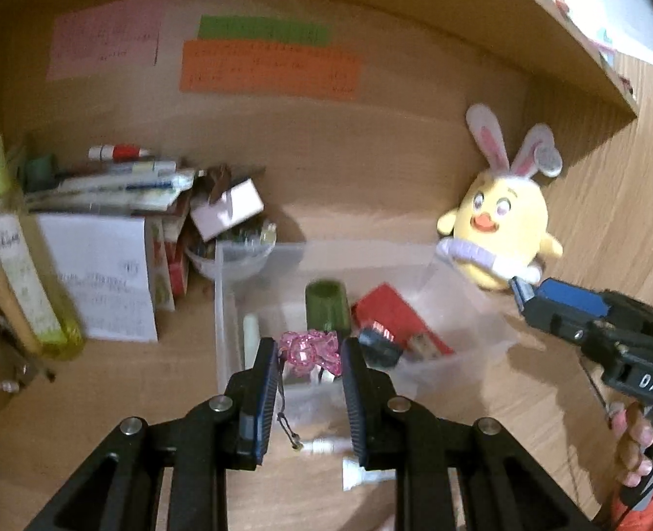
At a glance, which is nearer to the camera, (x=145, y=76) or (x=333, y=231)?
(x=145, y=76)

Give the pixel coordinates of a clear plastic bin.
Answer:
(467, 352)

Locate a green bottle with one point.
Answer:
(25, 268)

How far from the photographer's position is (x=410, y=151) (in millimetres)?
397

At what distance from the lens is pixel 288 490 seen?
0.565 feet

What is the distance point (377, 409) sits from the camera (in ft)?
0.252

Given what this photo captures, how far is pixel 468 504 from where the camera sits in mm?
50

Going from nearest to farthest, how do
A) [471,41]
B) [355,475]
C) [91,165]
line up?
[355,475]
[91,165]
[471,41]

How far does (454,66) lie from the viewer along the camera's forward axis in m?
0.327

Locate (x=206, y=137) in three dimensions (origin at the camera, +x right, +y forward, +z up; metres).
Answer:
(-0.137, 0.306, 0.149)

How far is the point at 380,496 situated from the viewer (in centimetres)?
17.6

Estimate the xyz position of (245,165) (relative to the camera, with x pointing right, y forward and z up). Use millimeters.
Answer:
(-97, 342, 121)

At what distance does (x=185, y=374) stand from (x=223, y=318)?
0.088 metres

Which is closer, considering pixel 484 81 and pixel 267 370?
pixel 267 370

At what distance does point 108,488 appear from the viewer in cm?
4.3

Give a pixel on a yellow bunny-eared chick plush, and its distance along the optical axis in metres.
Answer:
[501,229], 0.359 metres

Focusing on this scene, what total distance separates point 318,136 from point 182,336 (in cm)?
27.8

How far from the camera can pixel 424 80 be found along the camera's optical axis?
335 mm

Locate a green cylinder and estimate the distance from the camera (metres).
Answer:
(326, 304), 0.275 metres

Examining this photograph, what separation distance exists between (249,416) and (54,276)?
24.8 cm

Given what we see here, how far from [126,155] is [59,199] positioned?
0.106 meters

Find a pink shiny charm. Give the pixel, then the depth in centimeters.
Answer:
[311, 354], 13.0 centimeters

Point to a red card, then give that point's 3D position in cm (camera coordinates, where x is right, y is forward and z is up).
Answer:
(389, 309), at (6.7, 31.6, -4.7)
